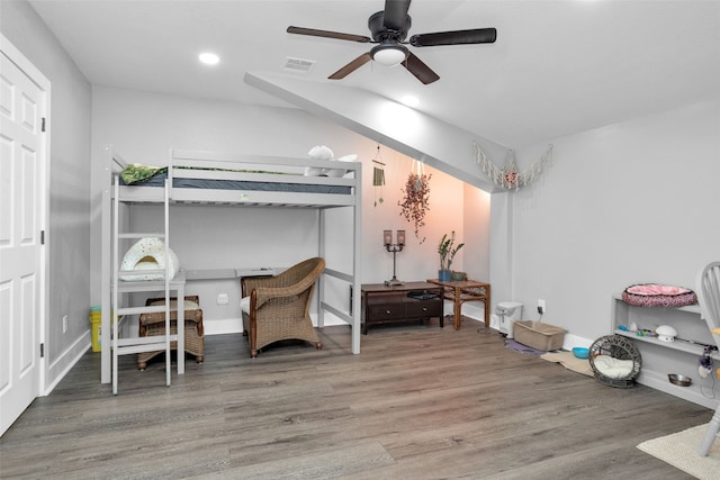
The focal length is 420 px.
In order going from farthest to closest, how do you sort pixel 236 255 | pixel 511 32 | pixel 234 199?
pixel 236 255 → pixel 234 199 → pixel 511 32

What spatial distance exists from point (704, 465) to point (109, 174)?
4061 mm

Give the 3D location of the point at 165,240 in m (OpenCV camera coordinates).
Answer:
(-1.45, 0.00, 3.16)

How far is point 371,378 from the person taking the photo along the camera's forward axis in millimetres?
3410

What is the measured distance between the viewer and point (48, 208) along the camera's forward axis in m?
2.99

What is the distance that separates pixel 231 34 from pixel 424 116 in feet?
6.94

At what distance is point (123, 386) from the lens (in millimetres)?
3162

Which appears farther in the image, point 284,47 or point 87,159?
point 87,159

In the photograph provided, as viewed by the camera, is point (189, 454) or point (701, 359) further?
point (701, 359)

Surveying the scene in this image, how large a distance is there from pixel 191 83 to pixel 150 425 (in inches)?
124

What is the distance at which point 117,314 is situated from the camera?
3119 millimetres

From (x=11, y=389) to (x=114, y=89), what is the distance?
314 cm

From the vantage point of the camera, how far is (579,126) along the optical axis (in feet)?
12.9

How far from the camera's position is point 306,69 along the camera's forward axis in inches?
147

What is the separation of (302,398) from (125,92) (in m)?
3.65

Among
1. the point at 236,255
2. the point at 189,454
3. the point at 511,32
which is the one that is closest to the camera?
the point at 189,454

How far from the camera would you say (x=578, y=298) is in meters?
4.10

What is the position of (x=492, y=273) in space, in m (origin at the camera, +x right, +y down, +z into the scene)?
(1.60, 0.41, 5.14)

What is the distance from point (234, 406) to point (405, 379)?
1324mm

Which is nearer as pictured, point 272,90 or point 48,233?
point 48,233

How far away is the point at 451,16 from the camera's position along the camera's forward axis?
278 centimetres

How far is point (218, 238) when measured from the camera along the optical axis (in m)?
4.75

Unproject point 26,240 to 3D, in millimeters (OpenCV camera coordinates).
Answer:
(-2112, 0, 2686)
